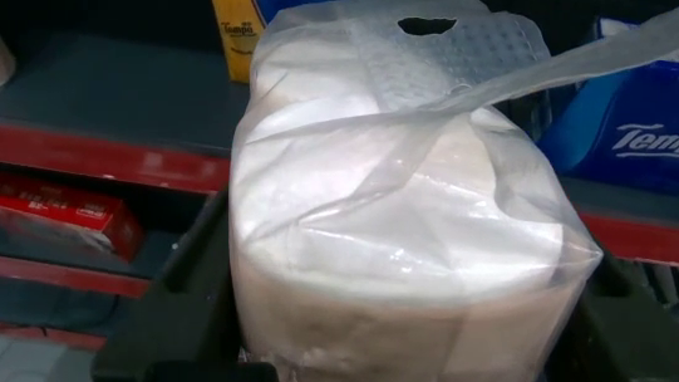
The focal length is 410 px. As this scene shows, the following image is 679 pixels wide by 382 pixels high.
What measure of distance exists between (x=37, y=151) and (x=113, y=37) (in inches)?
6.22

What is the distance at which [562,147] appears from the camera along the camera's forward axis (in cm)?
36.2

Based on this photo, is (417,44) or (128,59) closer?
(417,44)

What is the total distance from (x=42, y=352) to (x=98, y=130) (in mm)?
1027

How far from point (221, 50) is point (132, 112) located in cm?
12.4

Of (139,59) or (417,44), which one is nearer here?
(417,44)

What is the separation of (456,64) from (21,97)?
47.1 cm

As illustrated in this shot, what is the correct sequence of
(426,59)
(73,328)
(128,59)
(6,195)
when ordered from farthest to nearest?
(73,328) → (6,195) → (128,59) → (426,59)

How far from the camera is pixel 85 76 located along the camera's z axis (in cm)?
44.0

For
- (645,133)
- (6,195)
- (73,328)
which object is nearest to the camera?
(645,133)

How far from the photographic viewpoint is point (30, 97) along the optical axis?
41.7cm

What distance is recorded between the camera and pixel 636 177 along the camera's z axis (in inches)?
14.87

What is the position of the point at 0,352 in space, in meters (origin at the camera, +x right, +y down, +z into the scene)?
(-0.898, 0.428, 1.111)

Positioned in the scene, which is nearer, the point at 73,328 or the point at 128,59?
the point at 128,59

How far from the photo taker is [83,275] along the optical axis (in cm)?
76.9

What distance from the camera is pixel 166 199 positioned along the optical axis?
0.805 metres

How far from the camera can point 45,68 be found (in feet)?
1.450

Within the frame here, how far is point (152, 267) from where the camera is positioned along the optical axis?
766mm

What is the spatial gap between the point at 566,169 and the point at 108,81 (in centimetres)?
47.4

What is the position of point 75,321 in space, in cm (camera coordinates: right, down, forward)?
(-67.9, 33.5, 107.3)

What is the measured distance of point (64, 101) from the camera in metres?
0.417

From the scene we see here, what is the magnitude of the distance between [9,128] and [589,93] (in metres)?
0.512

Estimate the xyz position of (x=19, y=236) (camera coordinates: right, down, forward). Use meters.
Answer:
(-0.584, 0.084, 0.761)
